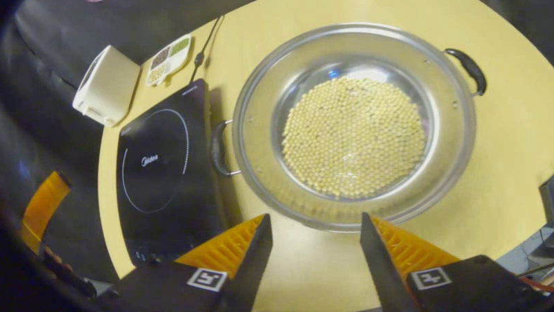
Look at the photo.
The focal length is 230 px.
- Estimate, in the real 3D scene, the distance from point (176,170) to the steel pot @ (450,103). Tell me briefly.
- Taking depth into account, point (176,170) and the steel pot @ (450,103) are 392 mm apart.
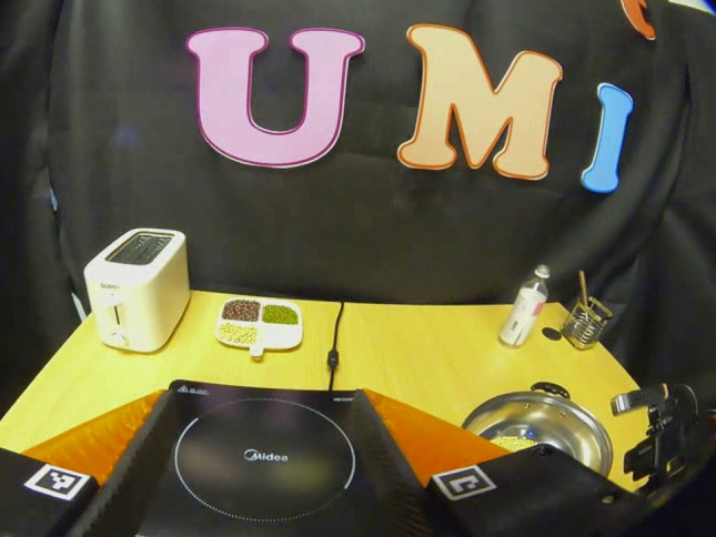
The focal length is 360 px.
- Estimate, in the real 3D scene, the distance from the small bottle @ (524,311) to the white toaster @ (137,287). Tell me briefly.
- Taking depth into account, the small bottle @ (524,311) and the white toaster @ (137,287) are 657 mm apart.
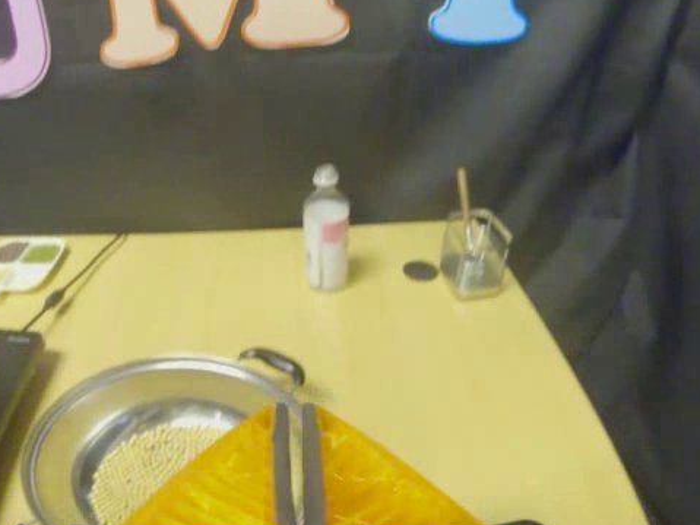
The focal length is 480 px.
- Estimate, in the real 3D scene, the distance from the steel pot @ (149,430) to point (677,294). Tell me briefly.
- Taking depth into account, the steel pot @ (149,430) and point (677,294) are 881 mm apart.
